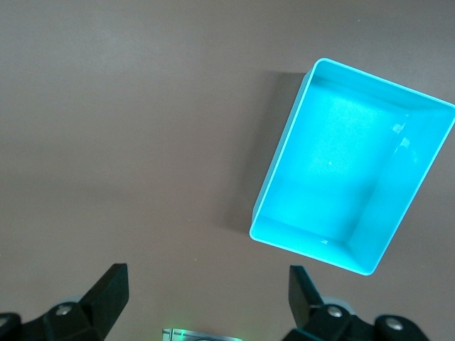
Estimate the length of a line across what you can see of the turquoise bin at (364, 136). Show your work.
True span ≈ 32.0 cm
Edges: (317, 258), (386, 80)
Apparent span = √((386 - 317)² + (258 - 80)²) = 191 px
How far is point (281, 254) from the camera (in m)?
0.61
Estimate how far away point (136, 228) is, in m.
0.61
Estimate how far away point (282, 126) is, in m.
0.54
